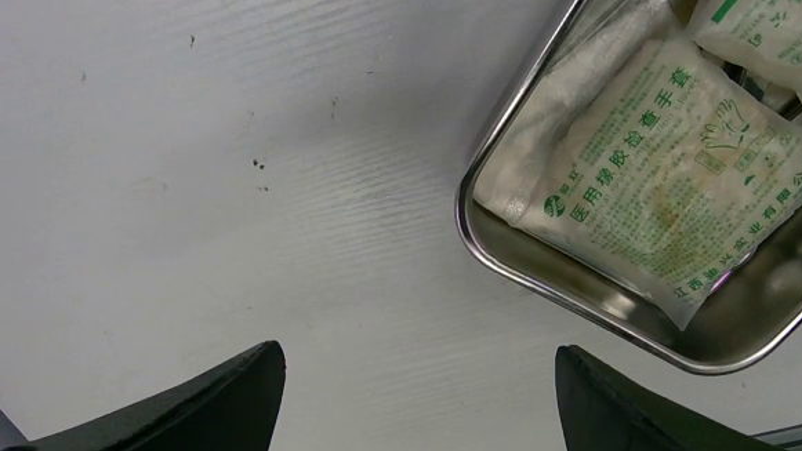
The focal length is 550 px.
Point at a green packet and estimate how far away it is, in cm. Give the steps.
Position in the image: (672, 177)
Edges: (618, 280), (746, 93)
Apparent size = sqrt((746 - 618)^2 + (280 - 93)^2) = 227 px
Actual size: about 8.7 cm
Distance = focal length * actual size / apparent size = 550 * 8.7 / 227 = 21.1 cm
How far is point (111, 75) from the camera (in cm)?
20.8
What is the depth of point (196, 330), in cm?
26.7
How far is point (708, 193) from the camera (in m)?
0.213
